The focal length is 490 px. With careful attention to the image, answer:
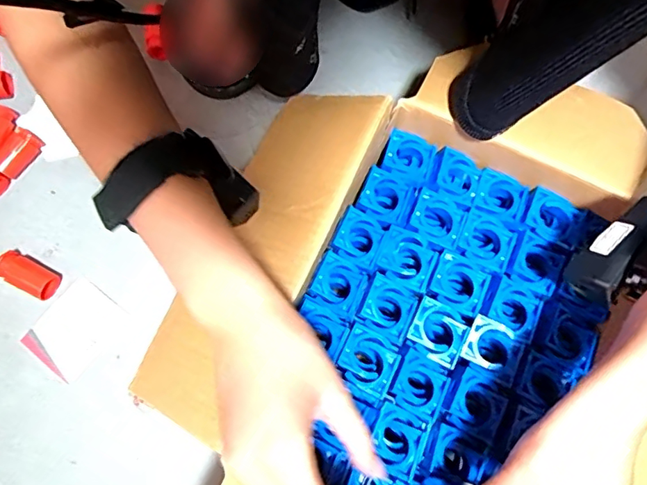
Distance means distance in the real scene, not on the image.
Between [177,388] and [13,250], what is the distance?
0.204 m

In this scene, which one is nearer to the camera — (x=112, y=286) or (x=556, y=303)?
(x=556, y=303)

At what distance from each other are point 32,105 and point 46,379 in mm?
245

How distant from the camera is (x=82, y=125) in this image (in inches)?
10.28

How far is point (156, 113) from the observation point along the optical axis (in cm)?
27.0

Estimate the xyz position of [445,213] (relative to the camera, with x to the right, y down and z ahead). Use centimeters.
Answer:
(9.3, -2.2, 38.1)

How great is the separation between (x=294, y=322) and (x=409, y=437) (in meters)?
0.137

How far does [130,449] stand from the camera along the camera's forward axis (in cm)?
38.2

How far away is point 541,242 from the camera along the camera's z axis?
0.379 metres

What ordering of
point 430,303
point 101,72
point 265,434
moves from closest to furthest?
point 265,434
point 101,72
point 430,303

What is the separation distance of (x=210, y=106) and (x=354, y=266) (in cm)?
22.6

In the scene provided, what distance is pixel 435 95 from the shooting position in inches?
14.63

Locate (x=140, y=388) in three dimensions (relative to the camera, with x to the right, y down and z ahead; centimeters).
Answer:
(-12.8, 10.2, 34.2)

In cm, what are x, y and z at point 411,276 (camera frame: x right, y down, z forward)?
(6.5, 2.5, 36.7)

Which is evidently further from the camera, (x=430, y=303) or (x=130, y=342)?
(x=130, y=342)

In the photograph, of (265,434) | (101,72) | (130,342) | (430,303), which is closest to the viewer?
(265,434)

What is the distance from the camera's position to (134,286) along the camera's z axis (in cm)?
41.0

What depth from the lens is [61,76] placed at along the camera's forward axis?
25.2 centimetres

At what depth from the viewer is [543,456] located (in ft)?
0.820

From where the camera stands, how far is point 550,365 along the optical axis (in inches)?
14.26

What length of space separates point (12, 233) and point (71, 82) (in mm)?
225

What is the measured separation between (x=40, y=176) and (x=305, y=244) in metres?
0.263
